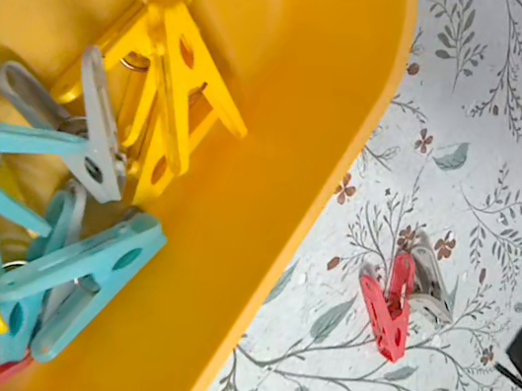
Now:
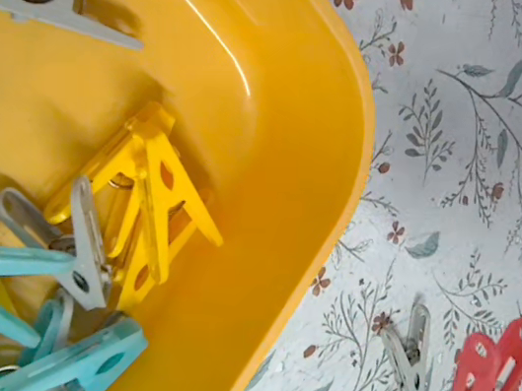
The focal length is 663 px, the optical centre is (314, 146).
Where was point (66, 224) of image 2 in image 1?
[76, 103]
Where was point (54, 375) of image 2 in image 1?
[67, 269]
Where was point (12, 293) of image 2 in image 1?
[18, 179]
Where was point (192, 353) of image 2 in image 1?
[217, 248]
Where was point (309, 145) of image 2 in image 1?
[341, 25]
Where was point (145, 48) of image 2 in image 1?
out of view
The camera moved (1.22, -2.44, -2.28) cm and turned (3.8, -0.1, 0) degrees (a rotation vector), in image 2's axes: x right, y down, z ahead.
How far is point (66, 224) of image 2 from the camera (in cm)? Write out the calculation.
In image 1: (76, 103)
Lens distortion: small, but non-square pixels can throw off triangulation
Estimated depth ≈ 24.6 cm
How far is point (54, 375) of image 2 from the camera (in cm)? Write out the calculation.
In image 1: (67, 269)
Lens distortion: small, but non-square pixels can throw off triangulation
Estimated depth ≈ 23.1 cm
